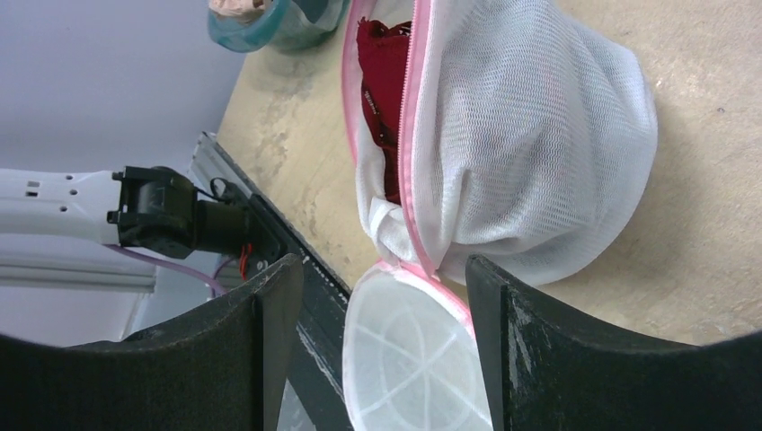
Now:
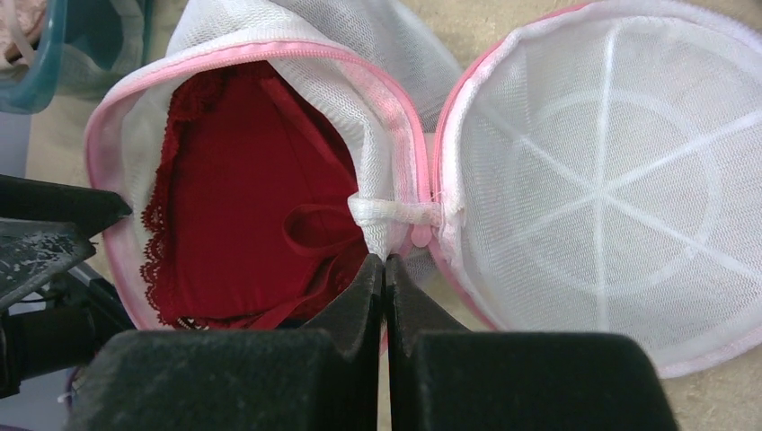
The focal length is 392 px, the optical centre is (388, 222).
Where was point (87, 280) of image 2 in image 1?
[249, 194]
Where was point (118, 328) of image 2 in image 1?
[265, 232]
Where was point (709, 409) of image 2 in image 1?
out of view
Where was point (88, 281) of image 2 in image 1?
[250, 194]
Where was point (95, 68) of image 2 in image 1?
[305, 21]
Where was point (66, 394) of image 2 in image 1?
[212, 284]
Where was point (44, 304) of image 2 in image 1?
[217, 202]
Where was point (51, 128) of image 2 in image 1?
[253, 77]
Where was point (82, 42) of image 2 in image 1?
out of view
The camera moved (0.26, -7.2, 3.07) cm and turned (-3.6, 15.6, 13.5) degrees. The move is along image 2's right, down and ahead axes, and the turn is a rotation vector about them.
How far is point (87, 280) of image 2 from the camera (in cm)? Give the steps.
Same point in image 1: (249, 194)
Lens distortion: small
With the camera's turn undone = (249, 194) rotated by (3.6, -15.6, -13.5) degrees = (106, 215)
Disparity in y = 215 - 280 = -65 px
Pixels from centre = 215 - 222 = -7 px
Depth = (focal length × move down - pixels from centre × move ahead) / disparity = (392 × (-7.2) - (-7) × 3.07) / (-65) = (-2822.4 - (-21.49)) / (-65) = -2800.91 / (-65) = 43.1 cm
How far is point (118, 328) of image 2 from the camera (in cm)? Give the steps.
Same point in image 1: (265, 232)
Lens distortion: small
With the camera's turn undone = (265, 232) rotated by (3.6, -15.6, -13.5) degrees = (139, 253)
Disparity in y = 253 - 328 = -75 px
Pixels from centre = 253 - 222 = 31 px
Depth = (focal length × move down - pixels from centre × move ahead) / disparity = (392 × (-7.2) - 31 × 3.07) / (-75) = (-2822.4 - 95.17) / (-75) = -2917.57 / (-75) = 38.9 cm
